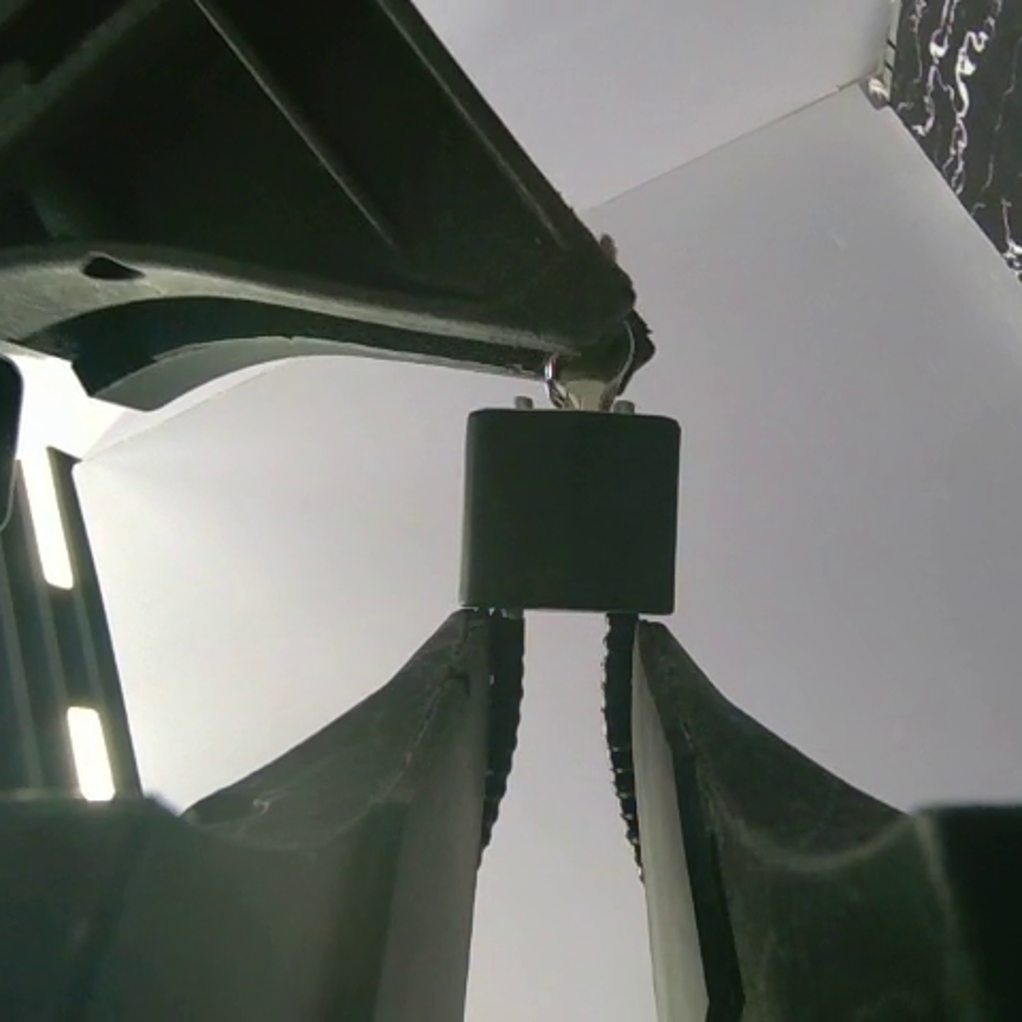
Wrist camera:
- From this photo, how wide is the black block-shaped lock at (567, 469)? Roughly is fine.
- 32 millimeters wide.
